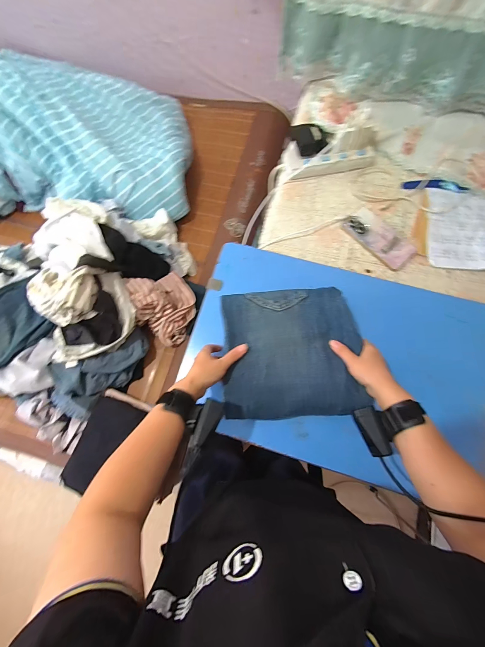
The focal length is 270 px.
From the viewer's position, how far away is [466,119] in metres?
0.650

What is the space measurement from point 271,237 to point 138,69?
1086 mm

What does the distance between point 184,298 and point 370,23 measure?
78.3cm

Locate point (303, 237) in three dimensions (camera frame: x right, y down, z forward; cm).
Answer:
(14.5, -20.2, 64.4)

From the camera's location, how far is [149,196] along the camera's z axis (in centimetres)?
94.1

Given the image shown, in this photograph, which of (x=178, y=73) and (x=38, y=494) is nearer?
(x=178, y=73)

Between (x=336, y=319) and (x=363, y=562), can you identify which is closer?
(x=363, y=562)

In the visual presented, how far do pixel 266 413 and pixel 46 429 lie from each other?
752mm

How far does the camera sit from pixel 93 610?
175 millimetres

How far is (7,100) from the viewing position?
33.25 inches

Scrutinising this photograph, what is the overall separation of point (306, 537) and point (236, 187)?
1.123 meters

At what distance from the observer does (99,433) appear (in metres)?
0.818

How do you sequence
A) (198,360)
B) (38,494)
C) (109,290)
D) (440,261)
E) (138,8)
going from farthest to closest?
(38,494)
(138,8)
(109,290)
(440,261)
(198,360)

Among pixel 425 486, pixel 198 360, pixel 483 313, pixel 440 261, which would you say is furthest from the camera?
pixel 440 261

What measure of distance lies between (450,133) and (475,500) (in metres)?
0.755

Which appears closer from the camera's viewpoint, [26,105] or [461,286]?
[461,286]

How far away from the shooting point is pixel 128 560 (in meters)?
0.256

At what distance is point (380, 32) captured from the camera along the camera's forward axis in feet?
1.864

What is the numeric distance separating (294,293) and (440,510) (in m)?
0.374

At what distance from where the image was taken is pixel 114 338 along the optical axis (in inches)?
31.35

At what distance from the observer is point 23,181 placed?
97.9cm

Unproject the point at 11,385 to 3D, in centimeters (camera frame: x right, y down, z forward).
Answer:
(-63.6, 17.2, 75.2)

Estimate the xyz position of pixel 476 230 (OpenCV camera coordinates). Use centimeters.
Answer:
(52.5, -20.7, 61.2)
